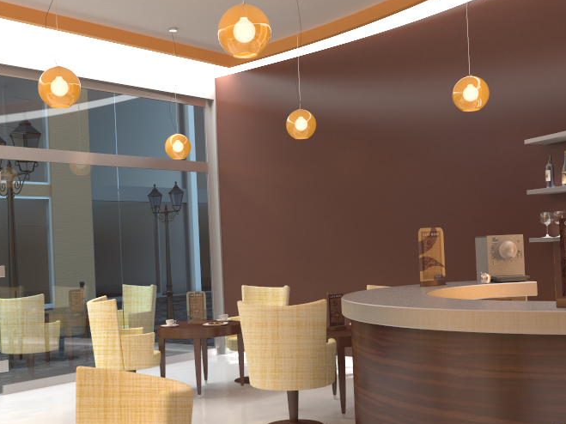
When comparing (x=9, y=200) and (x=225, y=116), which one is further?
(x=225, y=116)

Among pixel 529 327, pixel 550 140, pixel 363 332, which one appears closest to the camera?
pixel 529 327

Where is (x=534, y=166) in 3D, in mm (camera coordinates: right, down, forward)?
(2293, -416, 7063)

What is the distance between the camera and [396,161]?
28.0 feet

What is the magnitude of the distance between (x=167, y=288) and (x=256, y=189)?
5.70ft

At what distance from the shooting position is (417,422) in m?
3.71

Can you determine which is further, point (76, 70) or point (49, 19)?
point (76, 70)

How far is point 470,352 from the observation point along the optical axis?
137 inches

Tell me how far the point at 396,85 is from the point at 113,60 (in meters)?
3.38

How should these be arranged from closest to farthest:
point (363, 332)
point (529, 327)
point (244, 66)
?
point (529, 327)
point (363, 332)
point (244, 66)

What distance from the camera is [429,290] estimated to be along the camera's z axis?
4.93 m

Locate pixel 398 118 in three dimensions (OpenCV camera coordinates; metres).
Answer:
(1.27, -1.04, 8.52)

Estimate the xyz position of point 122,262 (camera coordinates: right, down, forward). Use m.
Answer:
(-1.96, 0.61, 9.19)

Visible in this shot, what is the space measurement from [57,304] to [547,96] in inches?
217

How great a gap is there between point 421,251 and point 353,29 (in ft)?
13.4

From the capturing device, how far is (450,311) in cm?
349

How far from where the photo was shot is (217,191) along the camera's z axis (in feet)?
34.2

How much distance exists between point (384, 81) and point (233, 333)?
3340 millimetres

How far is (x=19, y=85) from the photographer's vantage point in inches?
326

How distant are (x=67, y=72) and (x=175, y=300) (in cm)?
493

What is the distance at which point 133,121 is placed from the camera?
9.48m

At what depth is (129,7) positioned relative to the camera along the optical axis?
7.99 meters

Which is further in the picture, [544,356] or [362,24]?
[362,24]
